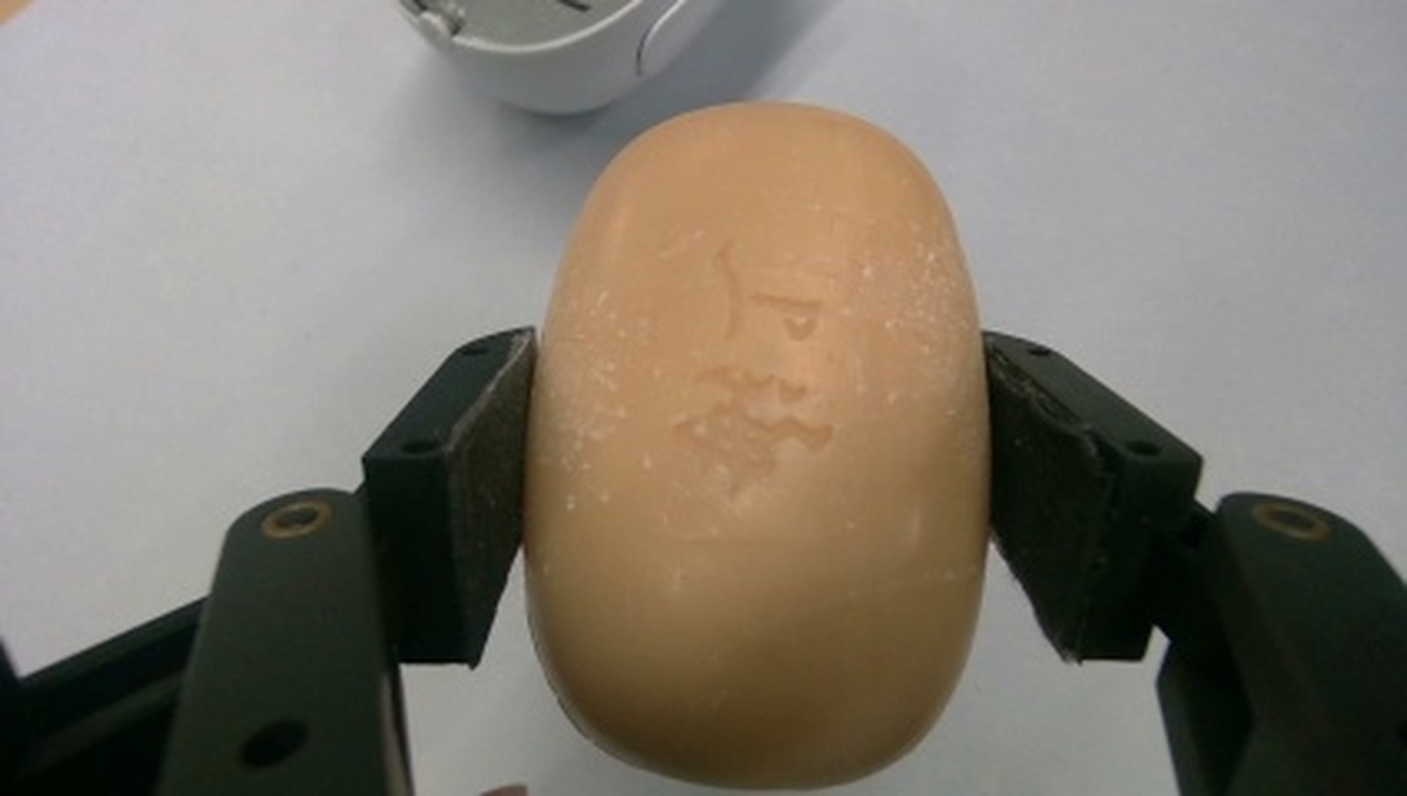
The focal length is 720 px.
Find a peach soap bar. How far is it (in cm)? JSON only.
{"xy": [754, 532], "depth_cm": 7.8}
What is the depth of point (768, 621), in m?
0.08
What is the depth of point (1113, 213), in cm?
21.0
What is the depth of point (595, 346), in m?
0.09
